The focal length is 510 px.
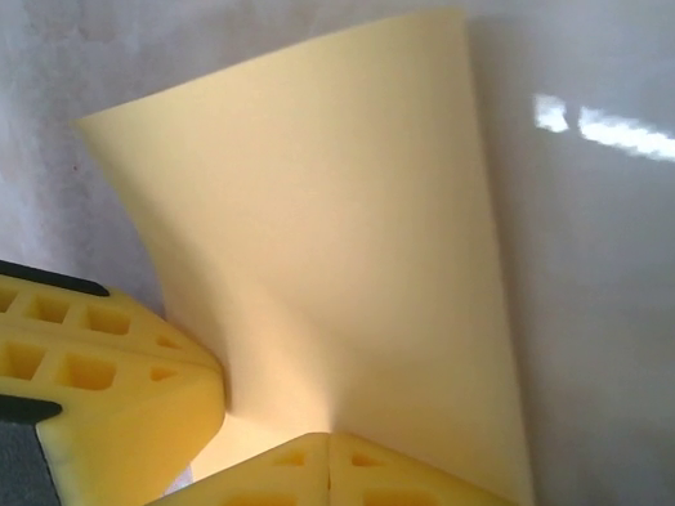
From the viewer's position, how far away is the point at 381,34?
0.214ft

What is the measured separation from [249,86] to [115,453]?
0.067 metres

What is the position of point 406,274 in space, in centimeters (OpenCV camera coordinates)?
(0.9, 0.3, 7.0)

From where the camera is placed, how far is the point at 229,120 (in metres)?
0.088

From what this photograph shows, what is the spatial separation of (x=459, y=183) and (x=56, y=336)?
81mm

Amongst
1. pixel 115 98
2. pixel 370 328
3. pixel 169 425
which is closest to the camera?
pixel 370 328

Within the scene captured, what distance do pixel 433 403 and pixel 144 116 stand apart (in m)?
0.083

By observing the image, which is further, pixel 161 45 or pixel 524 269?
pixel 161 45

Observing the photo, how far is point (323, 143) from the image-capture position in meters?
0.074

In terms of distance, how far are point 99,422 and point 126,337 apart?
0.082ft

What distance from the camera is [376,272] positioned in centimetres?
7.3

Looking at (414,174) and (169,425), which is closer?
(414,174)

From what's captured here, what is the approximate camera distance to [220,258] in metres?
0.098

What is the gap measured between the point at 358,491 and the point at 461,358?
0.076 ft

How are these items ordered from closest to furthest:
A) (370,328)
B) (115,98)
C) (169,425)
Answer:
(370,328), (169,425), (115,98)

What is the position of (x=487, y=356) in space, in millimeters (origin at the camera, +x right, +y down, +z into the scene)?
(19, 13, 65)

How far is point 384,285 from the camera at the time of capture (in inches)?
2.84

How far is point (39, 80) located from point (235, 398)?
114mm

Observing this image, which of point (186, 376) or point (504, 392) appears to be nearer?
point (504, 392)

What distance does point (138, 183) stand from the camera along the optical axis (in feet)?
0.380

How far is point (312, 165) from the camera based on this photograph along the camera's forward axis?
76mm

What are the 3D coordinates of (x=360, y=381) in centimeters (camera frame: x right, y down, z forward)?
(0.4, 2.0, 8.0)

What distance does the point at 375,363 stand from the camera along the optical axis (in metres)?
0.077
